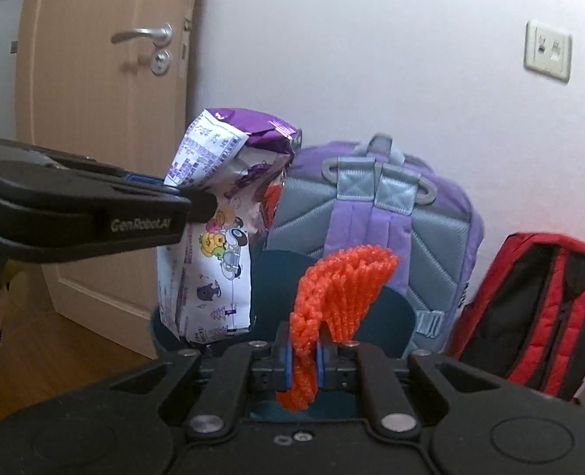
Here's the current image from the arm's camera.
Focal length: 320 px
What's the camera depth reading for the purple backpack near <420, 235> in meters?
0.390 m
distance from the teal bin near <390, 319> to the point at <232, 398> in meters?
0.326 m
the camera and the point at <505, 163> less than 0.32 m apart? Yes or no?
no
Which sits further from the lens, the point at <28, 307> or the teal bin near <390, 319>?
the point at <28, 307>
